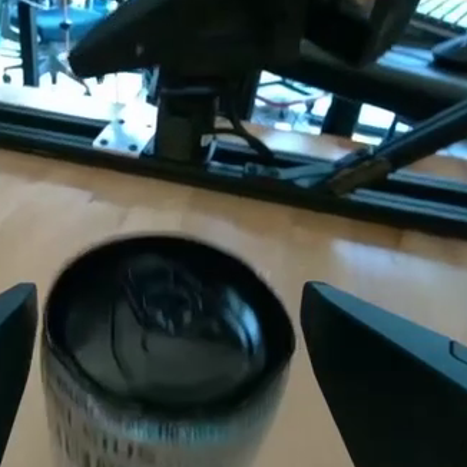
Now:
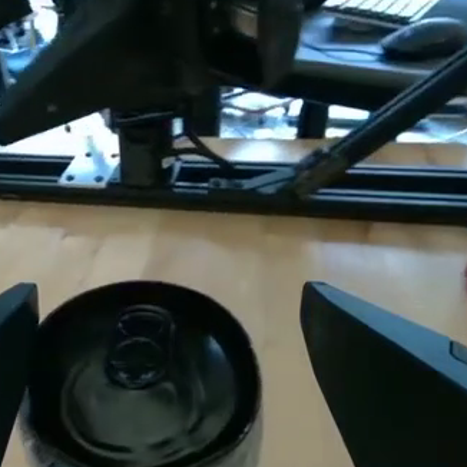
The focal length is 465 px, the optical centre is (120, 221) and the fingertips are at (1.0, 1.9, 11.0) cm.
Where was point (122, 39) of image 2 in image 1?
out of view
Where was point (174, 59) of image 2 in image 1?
[275, 20]
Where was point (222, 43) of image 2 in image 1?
[325, 14]
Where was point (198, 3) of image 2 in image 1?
out of view
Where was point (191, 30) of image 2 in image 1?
out of view
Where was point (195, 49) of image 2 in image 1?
[298, 14]
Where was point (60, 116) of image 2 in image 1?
[135, 62]
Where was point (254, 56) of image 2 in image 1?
[360, 32]
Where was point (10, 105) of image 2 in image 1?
[103, 36]
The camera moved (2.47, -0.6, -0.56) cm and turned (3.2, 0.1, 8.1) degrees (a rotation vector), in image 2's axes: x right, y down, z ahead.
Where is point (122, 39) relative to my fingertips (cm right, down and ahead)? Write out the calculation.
Same point in image 1: out of view, so can't triangulate
Depth ≈ 15.2 cm
Right of the camera = (x - centre x) × depth / focal length = (122 - 120) × 15.2 / 465 = 0.1 cm
Down from the camera = (y - centre y) × depth / focal length = (39 - 221) × 15.2 / 465 = -5.9 cm
From the fingertips = (right, down, depth) - fingertips = (0.1, -5.9, 15.2) - (1.0, 1.9, 11.0) = (-0.9, -7.8, 4.2) cm
Would closing now pinch that exact spot? no
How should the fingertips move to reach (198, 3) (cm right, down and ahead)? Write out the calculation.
Same point in image 1: out of view, so can't triangulate
Depth ≈ 14.8 cm
Right of the camera = (x - centre x) × depth / focal length = (198 - 120) × 14.8 / 465 = 2.5 cm
Down from the camera = (y - centre y) × depth / focal length = (3 - 221) × 14.8 / 465 = -6.9 cm
From the fingertips = (right, down, depth) - fingertips = (2.5, -6.9, 14.8) - (1.0, 1.9, 11.0) = (1.5, -8.8, 3.8) cm
Would closing now pinch that exact spot? no
